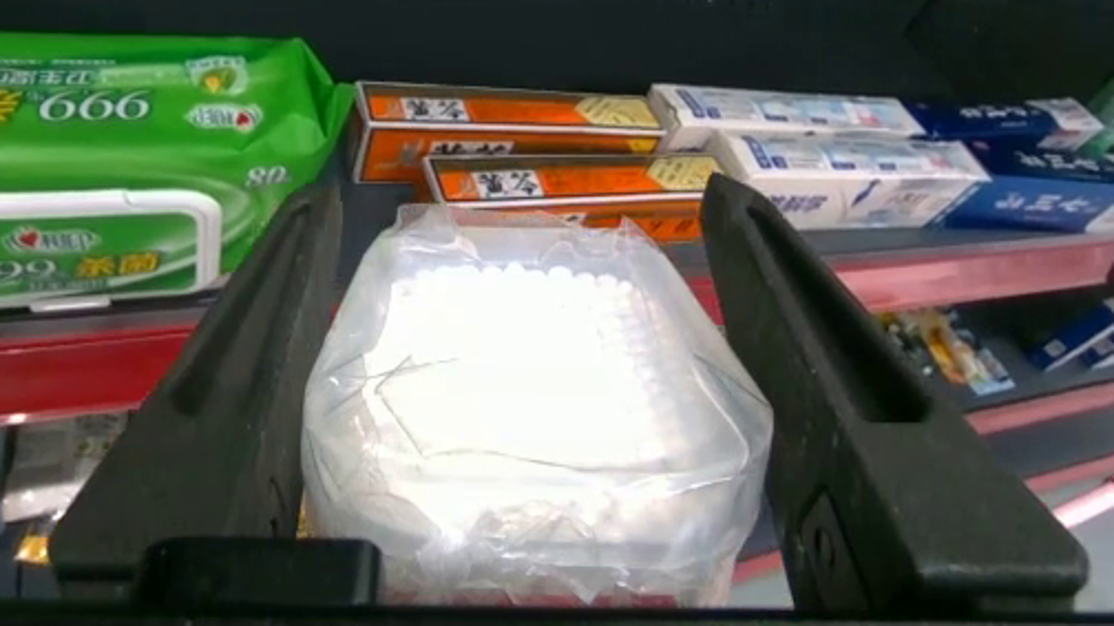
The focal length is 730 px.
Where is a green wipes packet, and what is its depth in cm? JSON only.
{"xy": [23, 162], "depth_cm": 24.1}
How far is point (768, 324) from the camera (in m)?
0.10
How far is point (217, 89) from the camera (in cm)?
27.9
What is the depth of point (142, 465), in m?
0.08
